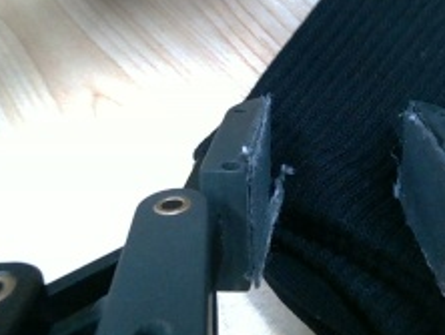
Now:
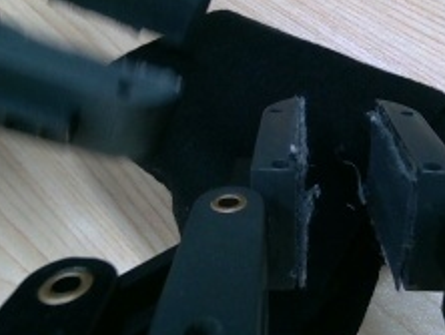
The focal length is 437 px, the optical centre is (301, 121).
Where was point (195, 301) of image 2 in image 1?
on the gripper
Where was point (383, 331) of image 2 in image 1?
out of view
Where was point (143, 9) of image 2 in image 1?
moved
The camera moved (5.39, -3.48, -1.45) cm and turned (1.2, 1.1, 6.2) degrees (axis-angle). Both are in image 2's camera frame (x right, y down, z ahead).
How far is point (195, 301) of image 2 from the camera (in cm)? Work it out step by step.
Same point in image 1: it moves with the camera, so can't triangulate
Depth ≈ 4.9 cm
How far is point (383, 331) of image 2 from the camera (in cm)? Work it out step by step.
Same point in image 1: out of view, so can't triangulate
Depth ≈ 12.5 cm
